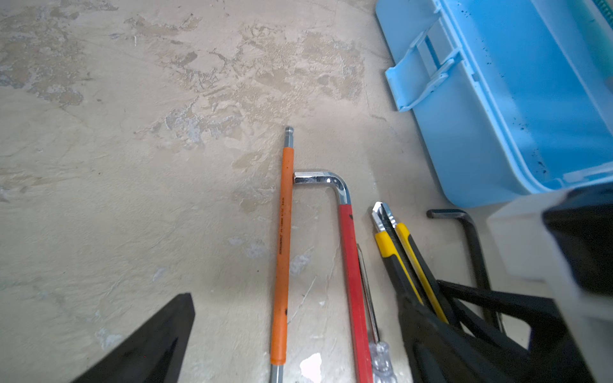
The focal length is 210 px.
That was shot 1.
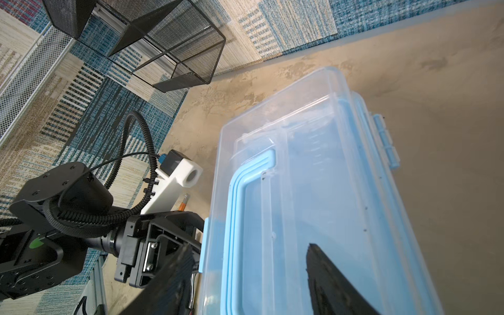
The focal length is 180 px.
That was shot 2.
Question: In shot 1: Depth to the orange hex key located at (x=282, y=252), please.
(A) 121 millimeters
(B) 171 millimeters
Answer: B

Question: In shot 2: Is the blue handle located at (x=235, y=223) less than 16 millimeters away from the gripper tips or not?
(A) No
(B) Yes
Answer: A

